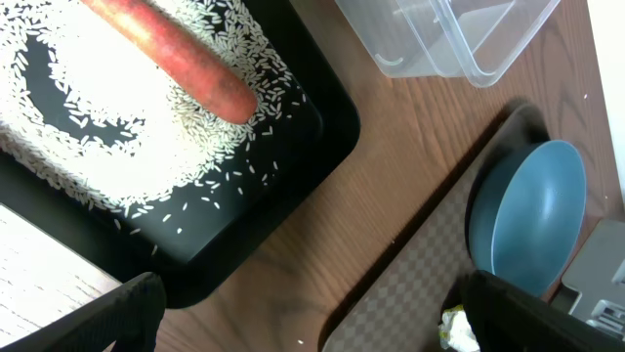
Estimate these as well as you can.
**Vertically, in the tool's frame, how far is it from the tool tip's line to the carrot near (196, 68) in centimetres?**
Up 4.7 cm.

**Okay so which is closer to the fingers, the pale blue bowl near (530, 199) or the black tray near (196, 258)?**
The black tray.

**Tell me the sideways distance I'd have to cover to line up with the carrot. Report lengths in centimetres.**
Left 6.9 cm.

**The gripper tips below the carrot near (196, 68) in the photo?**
Yes.

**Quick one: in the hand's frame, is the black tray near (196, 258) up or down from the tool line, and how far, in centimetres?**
Down 8.4 cm.

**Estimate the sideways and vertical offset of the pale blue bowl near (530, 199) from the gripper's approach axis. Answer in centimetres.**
Right 29.2 cm; down 14.3 cm.

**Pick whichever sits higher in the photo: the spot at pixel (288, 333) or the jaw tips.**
The jaw tips.

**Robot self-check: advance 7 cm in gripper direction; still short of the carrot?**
Yes.

